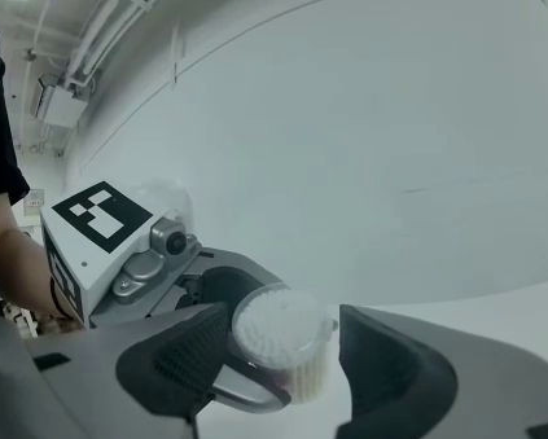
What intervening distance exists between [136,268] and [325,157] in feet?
2.477

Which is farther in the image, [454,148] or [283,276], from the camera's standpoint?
[283,276]

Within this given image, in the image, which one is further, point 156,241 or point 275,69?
point 275,69

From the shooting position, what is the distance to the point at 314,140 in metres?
0.764

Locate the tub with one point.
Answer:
(288, 341)

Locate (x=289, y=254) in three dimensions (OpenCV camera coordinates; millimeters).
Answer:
(68, 156, 859)

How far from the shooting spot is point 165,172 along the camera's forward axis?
4.023ft

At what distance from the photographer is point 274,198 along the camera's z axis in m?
0.871

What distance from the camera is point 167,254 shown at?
5.57 inches

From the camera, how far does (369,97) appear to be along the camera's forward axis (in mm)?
642

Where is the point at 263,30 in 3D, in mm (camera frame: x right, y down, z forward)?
(-71, -1048, 815)

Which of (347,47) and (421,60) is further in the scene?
(347,47)

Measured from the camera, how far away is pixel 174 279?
5.68 inches

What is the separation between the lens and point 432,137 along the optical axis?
1.831 ft

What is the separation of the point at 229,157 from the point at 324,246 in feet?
2.097

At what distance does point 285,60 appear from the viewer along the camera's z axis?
78.0 centimetres

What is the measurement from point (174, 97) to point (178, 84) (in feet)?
0.328

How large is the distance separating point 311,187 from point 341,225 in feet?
0.656
